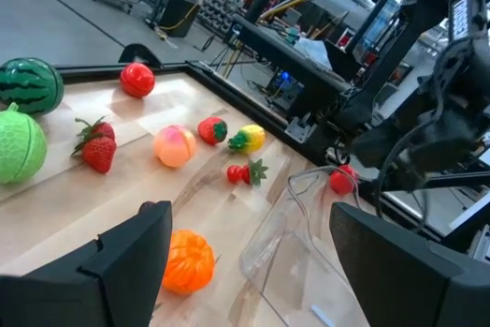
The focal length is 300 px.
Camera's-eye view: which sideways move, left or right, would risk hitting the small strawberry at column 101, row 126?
left
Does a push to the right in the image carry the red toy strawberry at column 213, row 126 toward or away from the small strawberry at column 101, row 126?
away from
